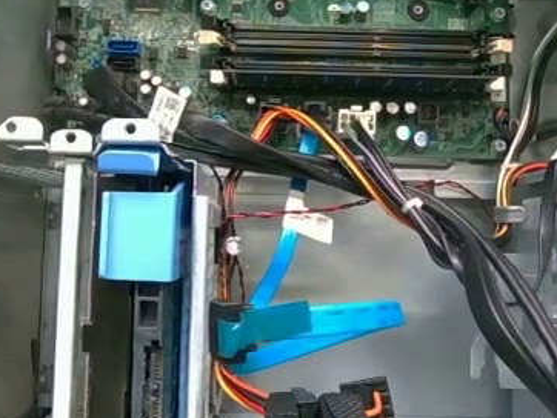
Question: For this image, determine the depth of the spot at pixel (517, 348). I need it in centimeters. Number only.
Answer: 21.3

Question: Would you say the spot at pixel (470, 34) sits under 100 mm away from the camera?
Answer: No

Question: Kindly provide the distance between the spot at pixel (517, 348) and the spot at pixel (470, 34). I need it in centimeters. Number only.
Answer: 17.7

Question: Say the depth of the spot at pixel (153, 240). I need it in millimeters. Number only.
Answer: 179

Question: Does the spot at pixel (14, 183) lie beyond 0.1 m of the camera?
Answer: Yes

